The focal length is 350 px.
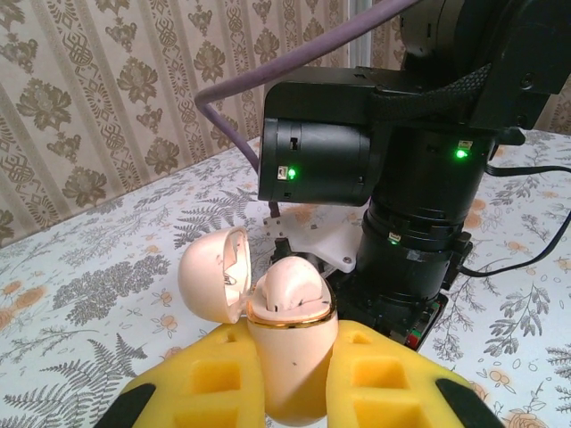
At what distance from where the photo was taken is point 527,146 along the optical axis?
586 mm

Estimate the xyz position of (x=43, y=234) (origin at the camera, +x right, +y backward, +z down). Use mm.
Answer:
(-364, -510, 29)

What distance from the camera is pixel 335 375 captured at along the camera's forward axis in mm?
66

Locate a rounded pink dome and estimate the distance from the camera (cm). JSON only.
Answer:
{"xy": [293, 285], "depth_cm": 8.1}

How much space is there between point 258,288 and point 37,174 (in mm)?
578

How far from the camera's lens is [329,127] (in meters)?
0.17

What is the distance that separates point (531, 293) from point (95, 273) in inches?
19.09

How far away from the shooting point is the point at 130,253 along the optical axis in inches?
17.75

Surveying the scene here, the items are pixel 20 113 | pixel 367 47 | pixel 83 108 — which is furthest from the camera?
pixel 367 47

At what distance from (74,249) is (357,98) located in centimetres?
46.0

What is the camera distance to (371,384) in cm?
7.1

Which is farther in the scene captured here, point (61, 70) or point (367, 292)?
point (61, 70)

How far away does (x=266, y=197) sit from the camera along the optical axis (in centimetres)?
17.9

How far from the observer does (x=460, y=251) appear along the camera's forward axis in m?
0.20

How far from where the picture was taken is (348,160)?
168 millimetres

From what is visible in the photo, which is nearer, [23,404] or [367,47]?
[23,404]

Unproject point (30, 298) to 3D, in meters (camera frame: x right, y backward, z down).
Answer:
(-0.299, -0.399, 0.097)

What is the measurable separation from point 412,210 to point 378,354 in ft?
0.43
